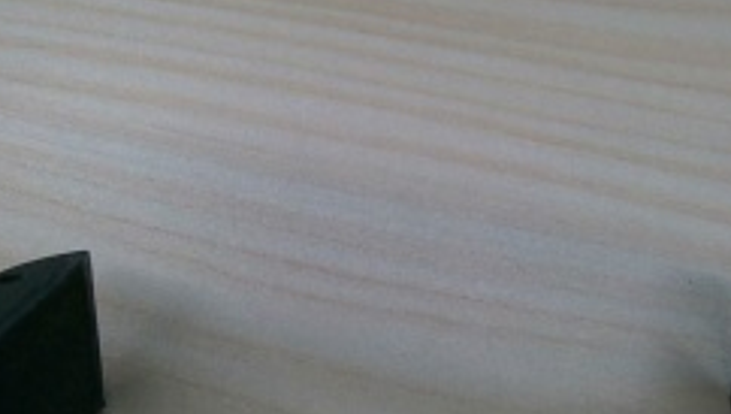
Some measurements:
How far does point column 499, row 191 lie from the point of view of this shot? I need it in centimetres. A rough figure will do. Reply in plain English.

It's roughly 11 centimetres from the lens.

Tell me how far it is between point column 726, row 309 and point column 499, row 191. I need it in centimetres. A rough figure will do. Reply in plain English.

That's roughly 4 centimetres.

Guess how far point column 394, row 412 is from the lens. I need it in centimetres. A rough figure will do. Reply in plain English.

Maybe 9 centimetres.

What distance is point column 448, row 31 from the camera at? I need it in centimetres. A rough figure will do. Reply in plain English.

13 centimetres from the camera.

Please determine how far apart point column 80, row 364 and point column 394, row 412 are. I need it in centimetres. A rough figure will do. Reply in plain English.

Roughly 4 centimetres.

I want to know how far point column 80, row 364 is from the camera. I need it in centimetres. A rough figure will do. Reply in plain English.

Around 8 centimetres.

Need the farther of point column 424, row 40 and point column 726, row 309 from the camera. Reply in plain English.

Point column 424, row 40, I'd say.

